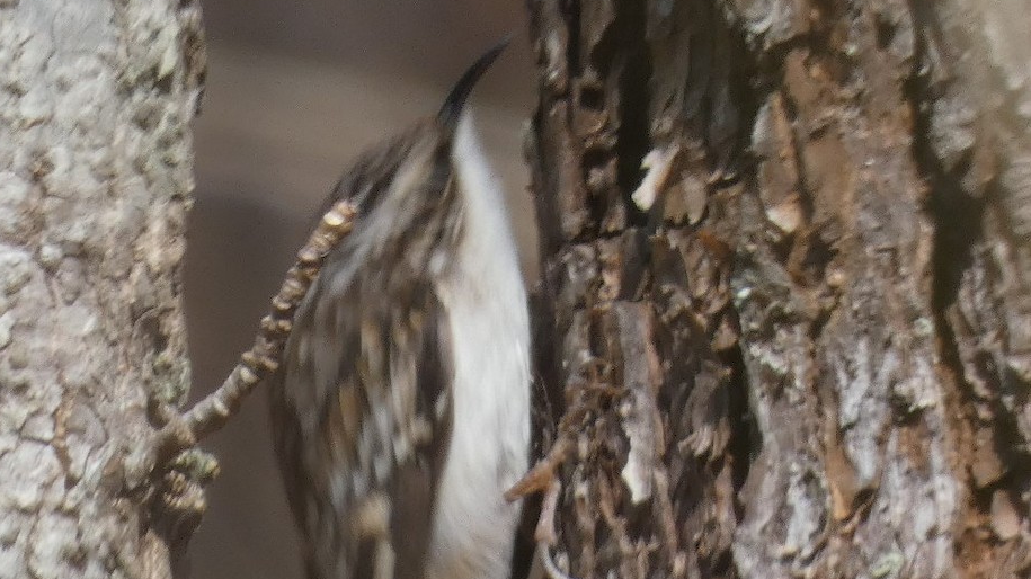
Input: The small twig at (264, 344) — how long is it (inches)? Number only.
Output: 1.4
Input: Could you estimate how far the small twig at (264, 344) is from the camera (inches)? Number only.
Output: 11.8
